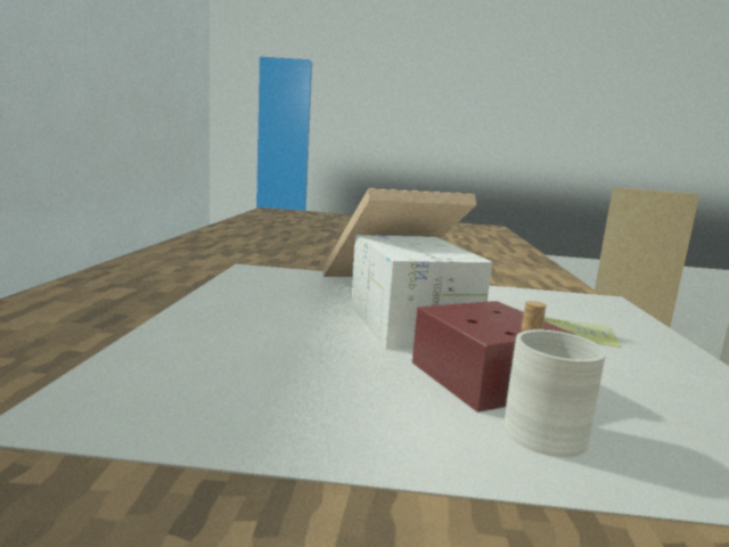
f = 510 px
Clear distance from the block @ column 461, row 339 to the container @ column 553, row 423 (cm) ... 0.9
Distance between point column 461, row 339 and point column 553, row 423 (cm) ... 7.0
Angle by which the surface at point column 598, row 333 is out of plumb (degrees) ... 90
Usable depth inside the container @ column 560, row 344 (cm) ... 4.5
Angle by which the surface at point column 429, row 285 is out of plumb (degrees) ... 0
